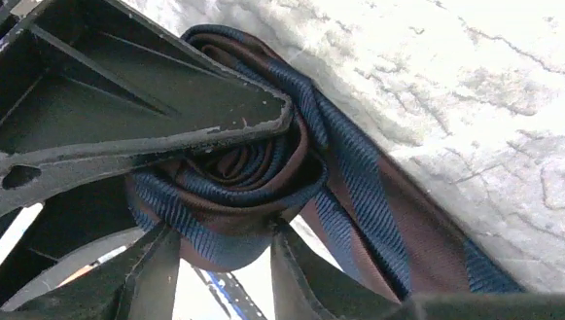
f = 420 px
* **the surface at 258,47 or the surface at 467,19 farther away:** the surface at 258,47
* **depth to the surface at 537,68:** 8 centimetres
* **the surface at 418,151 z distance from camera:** 12 centimetres
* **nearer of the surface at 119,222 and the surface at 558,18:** the surface at 558,18
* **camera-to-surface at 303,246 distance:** 11 centimetres
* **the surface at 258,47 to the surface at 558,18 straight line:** 9 centimetres
